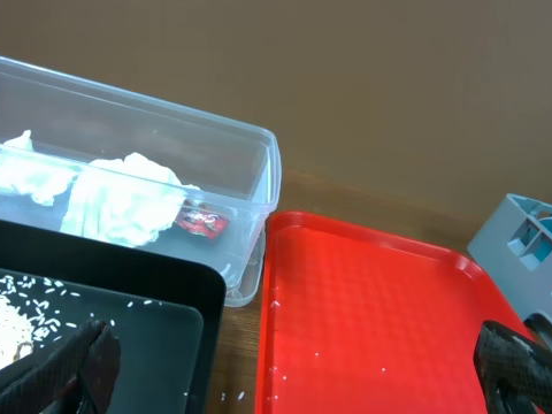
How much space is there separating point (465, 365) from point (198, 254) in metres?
0.272

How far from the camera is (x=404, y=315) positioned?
15.00 inches

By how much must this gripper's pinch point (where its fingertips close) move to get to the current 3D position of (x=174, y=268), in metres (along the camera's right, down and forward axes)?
(-0.086, 0.015, 0.211)

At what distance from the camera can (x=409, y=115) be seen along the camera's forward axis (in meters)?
0.586

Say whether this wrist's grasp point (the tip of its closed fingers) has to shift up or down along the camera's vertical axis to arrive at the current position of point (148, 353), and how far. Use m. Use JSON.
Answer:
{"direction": "down", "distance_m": 0.071}

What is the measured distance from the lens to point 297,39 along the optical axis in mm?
533

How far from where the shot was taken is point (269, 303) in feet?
1.129

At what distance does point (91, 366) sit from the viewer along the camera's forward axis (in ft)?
0.282

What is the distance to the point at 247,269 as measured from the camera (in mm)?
366

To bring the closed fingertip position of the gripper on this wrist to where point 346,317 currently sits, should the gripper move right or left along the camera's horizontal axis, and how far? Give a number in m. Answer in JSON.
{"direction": "right", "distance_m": 0.064}

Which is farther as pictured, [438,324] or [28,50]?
[28,50]

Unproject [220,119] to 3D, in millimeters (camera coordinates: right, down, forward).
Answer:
(-63, -100, 429)

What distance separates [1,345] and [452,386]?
34.6 cm

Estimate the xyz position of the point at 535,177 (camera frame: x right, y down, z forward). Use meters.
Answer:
(0.465, -0.053, 0.637)

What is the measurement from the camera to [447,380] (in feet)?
1.058

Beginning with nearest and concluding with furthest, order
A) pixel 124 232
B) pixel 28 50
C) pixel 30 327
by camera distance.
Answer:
pixel 30 327, pixel 124 232, pixel 28 50

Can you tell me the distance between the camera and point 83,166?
264 millimetres

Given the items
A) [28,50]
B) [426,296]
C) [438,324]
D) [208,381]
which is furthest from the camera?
[28,50]

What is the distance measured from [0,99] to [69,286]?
0.798ft

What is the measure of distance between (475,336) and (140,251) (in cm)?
34.6

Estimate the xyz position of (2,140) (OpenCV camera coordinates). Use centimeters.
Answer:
(-30.2, -7.3, 42.9)

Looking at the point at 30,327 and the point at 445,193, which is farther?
the point at 445,193

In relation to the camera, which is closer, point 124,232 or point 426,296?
point 124,232

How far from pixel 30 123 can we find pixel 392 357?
0.447 m

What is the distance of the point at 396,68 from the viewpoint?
0.550 m

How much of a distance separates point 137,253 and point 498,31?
56.7cm

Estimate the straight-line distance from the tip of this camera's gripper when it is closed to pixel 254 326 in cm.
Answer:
23.8
